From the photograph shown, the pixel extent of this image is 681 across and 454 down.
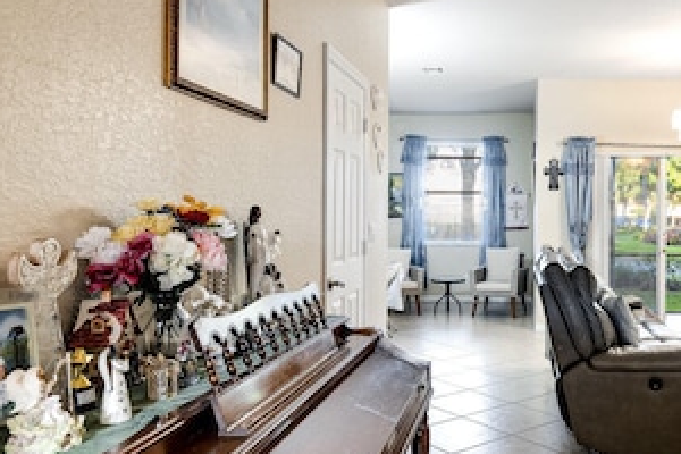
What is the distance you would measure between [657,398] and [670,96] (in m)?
4.44

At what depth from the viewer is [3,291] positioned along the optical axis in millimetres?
1241

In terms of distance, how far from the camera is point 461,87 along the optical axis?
7186 millimetres

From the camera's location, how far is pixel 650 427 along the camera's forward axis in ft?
9.77

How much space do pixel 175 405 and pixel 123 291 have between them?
0.32 metres

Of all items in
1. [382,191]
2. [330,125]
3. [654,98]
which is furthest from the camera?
[654,98]

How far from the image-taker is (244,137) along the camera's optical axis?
2286 mm

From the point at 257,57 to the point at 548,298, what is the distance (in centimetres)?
203

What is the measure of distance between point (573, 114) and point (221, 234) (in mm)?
5673

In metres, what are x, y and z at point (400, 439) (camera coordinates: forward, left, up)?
(1.70, -0.17, -0.56)

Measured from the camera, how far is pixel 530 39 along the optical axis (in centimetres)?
504

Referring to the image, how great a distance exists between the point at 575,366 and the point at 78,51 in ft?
8.80

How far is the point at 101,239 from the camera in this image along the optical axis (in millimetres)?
1425

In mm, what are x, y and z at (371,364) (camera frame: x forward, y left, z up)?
(2091, -117, -442)

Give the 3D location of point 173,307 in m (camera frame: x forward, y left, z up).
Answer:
(1.56, 0.35, -0.18)

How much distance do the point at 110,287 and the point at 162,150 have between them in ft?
1.64

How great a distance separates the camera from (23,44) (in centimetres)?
137

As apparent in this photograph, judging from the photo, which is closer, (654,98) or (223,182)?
(223,182)

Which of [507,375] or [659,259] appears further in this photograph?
[659,259]

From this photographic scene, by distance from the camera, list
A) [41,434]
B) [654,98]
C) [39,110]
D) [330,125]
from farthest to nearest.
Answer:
[654,98]
[330,125]
[39,110]
[41,434]

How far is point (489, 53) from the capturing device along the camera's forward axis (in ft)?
18.3

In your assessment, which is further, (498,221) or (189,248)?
(498,221)

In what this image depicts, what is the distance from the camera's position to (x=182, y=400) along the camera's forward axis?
1.40 metres
